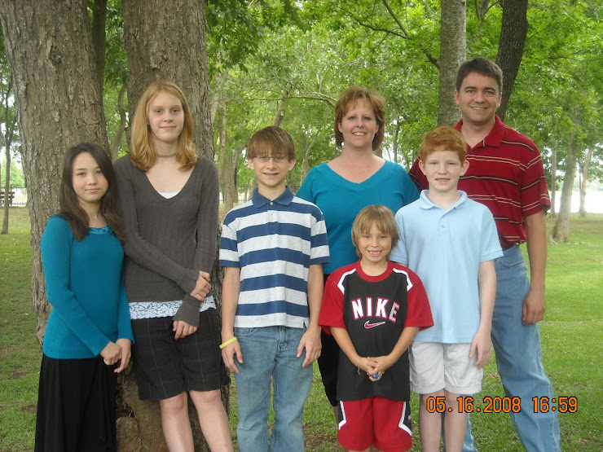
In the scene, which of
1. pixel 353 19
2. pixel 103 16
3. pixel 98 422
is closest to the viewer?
pixel 98 422

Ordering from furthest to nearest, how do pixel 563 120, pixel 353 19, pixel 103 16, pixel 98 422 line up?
pixel 563 120 > pixel 353 19 > pixel 103 16 > pixel 98 422

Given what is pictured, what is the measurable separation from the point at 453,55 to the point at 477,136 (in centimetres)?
286

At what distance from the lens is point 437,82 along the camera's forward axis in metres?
13.2

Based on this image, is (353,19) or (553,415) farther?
(353,19)

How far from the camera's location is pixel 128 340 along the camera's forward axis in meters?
2.86

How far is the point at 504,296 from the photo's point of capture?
10.5 ft

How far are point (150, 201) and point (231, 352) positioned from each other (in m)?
0.92

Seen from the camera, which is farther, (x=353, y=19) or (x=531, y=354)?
(x=353, y=19)

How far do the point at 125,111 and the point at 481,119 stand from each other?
1660 cm

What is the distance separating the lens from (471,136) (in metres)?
3.31

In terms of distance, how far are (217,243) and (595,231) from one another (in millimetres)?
32654

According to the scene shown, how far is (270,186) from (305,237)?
332mm

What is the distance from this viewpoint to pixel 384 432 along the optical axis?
2.81 meters

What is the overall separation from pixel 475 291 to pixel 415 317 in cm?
39

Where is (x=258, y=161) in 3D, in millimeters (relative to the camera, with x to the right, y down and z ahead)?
(-231, -348, 2906)

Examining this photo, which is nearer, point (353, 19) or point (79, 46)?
point (79, 46)

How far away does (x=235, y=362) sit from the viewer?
2.82 meters

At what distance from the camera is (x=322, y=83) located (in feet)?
64.3

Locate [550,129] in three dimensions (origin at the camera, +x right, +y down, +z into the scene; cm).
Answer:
(802, -312, 1731)

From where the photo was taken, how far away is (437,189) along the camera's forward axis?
294 centimetres

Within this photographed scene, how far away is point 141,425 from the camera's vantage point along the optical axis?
3.23m

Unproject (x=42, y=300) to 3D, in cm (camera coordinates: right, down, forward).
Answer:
(-170, 49, 354)
